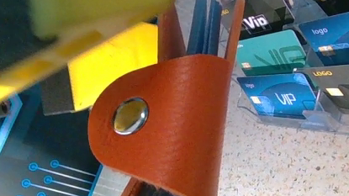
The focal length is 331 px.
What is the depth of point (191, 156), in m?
0.077
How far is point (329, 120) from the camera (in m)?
0.247
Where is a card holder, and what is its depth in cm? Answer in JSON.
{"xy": [178, 119], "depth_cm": 7.8}
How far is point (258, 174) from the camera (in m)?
0.310
